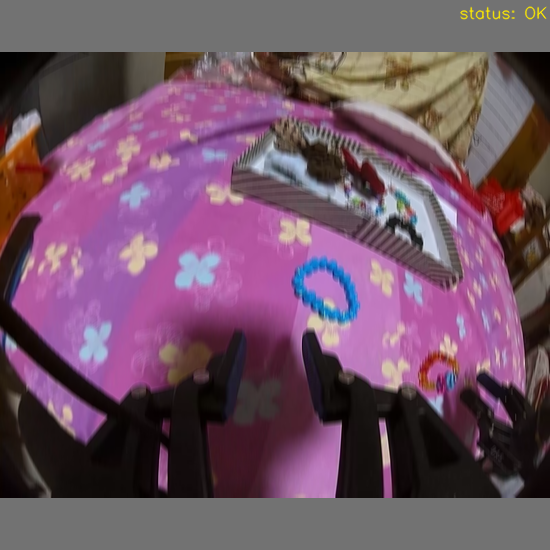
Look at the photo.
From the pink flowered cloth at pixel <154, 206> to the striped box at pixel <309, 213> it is 0.169 meters.
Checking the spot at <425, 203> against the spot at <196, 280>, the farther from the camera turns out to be the spot at <425, 203>.
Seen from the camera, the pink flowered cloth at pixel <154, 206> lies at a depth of 0.189 meters.
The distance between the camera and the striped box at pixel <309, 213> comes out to 0.217 meters.
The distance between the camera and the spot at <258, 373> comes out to 0.144 meters.
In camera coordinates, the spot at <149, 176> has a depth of 0.207 meters.
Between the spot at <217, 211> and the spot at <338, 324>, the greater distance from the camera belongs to the spot at <217, 211>.
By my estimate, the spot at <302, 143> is 0.229 meters from the camera.
